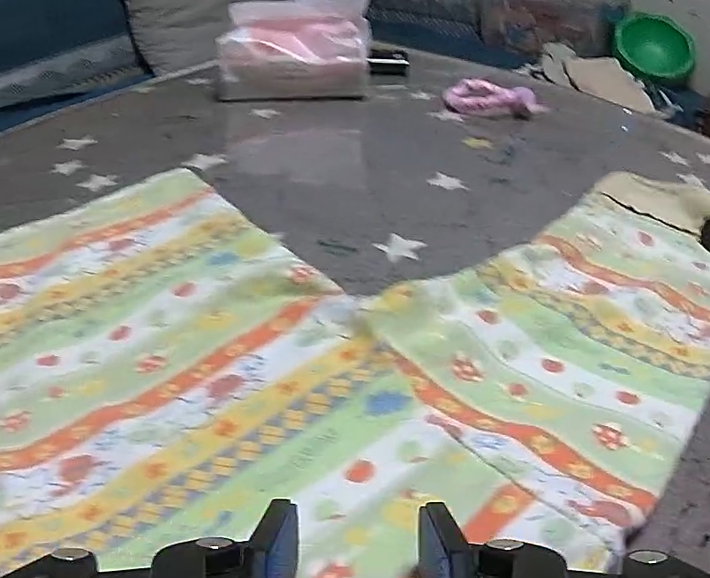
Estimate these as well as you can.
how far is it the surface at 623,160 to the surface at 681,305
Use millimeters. 193 millimeters
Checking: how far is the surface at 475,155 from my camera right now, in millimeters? 433 millimeters
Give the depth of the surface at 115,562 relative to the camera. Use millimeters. 174 millimeters
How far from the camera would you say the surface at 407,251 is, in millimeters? 325 millimeters
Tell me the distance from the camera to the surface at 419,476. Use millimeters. 196 millimeters
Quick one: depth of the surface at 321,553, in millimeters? 174 millimeters
